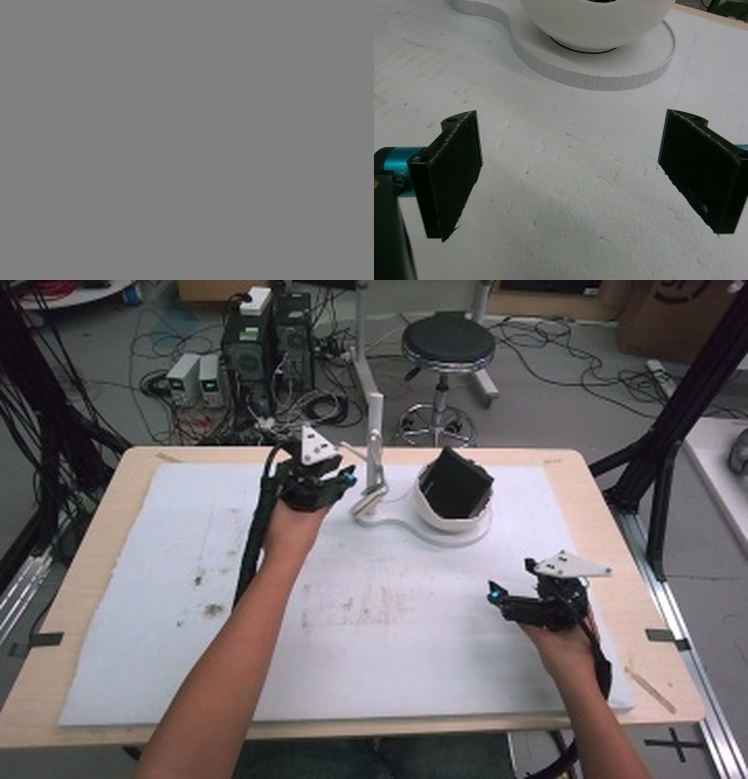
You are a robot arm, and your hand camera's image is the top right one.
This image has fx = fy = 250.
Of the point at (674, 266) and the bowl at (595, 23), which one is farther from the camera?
bowl at (595, 23)
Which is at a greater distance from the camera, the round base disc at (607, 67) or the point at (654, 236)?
round base disc at (607, 67)
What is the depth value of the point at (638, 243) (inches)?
5.5
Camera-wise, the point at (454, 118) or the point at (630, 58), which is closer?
point at (454, 118)
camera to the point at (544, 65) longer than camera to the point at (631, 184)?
Yep
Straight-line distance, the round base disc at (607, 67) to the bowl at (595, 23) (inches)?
1.7
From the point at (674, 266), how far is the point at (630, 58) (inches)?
6.7
